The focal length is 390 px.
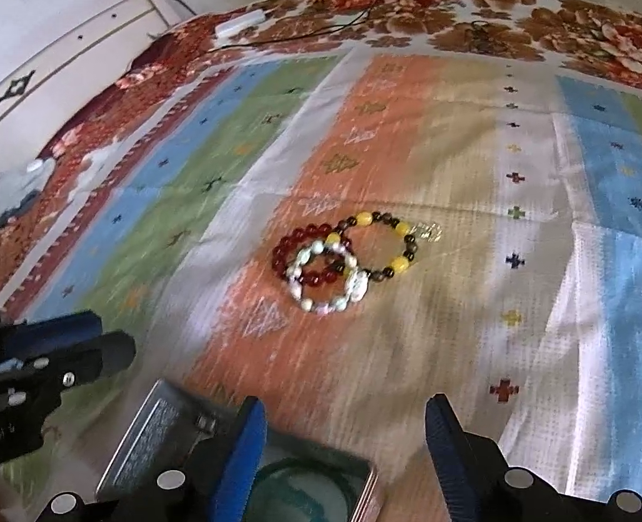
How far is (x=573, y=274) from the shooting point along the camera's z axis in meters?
0.27

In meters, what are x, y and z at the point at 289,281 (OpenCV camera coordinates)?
(-0.026, 0.016, 0.317)

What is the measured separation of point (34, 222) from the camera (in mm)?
534

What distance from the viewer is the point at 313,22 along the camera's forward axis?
0.82 meters

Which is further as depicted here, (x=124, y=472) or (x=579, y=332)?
(x=579, y=332)

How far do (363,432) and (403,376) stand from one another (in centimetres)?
4.8

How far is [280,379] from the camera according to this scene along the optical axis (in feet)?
0.88

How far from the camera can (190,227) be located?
0.40 m

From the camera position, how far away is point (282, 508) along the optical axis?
0.20 m

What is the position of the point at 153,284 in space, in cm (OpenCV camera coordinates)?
(-16.7, 1.9, 35.7)

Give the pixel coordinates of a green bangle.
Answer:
[304,466]

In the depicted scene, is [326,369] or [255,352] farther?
[255,352]

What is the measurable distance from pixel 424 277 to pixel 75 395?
0.33 m

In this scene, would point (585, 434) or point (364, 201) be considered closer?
point (585, 434)

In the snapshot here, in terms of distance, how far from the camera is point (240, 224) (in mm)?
389

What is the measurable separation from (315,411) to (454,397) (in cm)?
9.4

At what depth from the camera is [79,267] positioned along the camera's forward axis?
41.4 cm

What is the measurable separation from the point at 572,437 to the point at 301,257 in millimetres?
248
